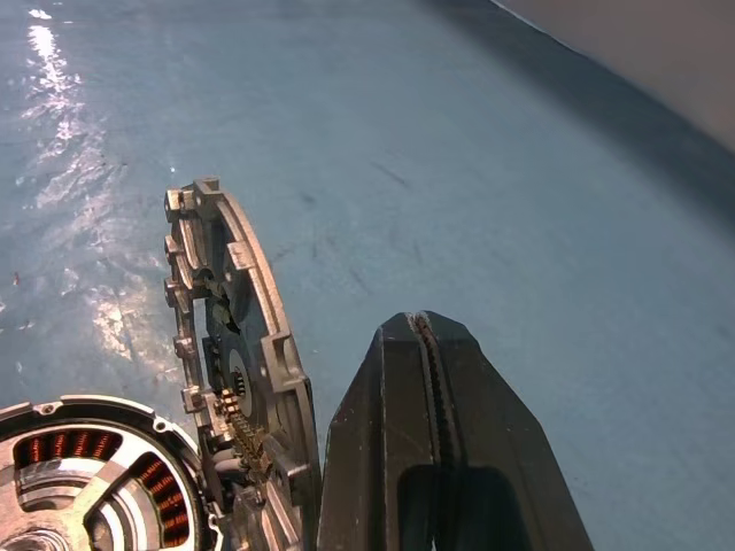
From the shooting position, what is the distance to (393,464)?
0.060 m

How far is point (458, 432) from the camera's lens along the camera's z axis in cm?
6.5

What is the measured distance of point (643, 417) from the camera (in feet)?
0.703

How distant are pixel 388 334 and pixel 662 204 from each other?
13.47 inches

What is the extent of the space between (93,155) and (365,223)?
16.8 centimetres

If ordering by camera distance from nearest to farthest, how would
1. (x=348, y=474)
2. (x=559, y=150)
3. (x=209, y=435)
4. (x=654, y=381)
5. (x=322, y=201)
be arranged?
(x=348, y=474) → (x=209, y=435) → (x=654, y=381) → (x=322, y=201) → (x=559, y=150)

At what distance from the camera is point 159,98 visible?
319 mm

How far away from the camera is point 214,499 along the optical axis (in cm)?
13.7

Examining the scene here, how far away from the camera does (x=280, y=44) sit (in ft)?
1.337

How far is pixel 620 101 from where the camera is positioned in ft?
1.491

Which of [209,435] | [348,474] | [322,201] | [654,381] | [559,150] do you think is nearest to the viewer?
[348,474]

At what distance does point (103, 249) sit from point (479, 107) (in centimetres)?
31.7

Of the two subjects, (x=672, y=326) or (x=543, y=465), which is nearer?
(x=543, y=465)

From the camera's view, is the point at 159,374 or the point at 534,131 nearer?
the point at 159,374

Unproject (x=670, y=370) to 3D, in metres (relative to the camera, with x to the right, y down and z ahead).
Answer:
(0.161, 0.049, 0.235)

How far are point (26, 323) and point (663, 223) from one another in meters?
0.388

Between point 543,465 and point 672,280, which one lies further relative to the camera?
point 672,280

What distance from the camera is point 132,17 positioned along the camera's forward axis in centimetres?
38.9

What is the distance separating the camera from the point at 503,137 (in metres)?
0.365

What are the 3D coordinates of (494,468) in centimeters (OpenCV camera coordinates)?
(1.8, 2.6, 6.0)

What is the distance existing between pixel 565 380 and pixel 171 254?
18.7cm

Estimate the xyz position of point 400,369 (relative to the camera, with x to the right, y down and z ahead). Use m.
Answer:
(0.006, 0.015, 0.076)

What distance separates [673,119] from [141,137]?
1.580ft
